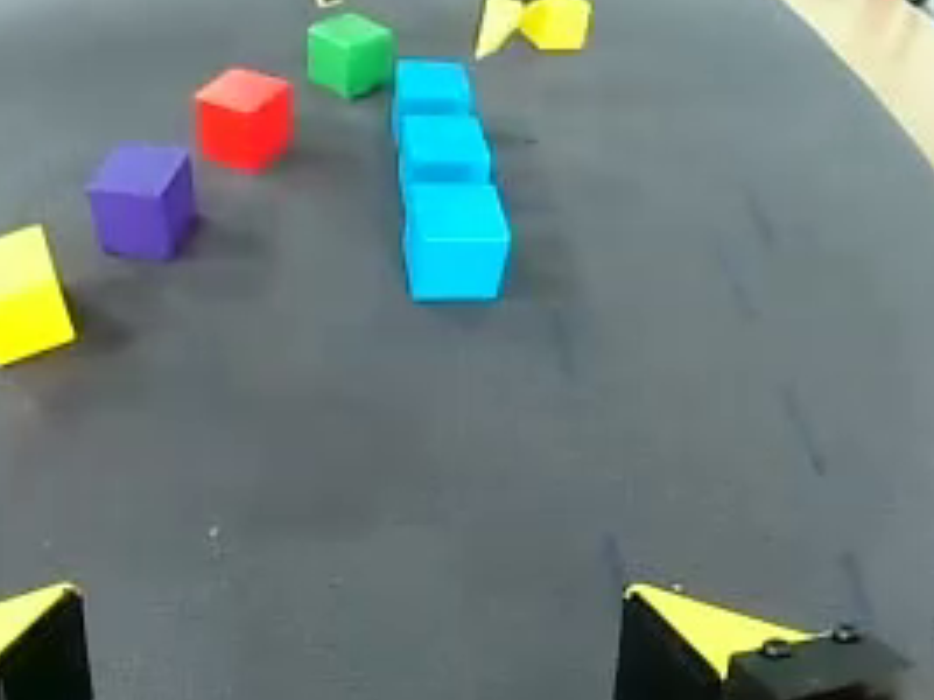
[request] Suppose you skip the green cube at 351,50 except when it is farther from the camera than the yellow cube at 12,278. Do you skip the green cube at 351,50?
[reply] no
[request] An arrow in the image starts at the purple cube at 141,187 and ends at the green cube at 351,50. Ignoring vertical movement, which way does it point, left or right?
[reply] right
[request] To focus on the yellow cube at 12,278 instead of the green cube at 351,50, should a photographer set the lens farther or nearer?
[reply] nearer
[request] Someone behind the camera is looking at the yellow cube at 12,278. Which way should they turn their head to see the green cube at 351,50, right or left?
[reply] right
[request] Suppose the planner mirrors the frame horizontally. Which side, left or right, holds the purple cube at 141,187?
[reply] right
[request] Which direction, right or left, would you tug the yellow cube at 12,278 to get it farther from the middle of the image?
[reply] left
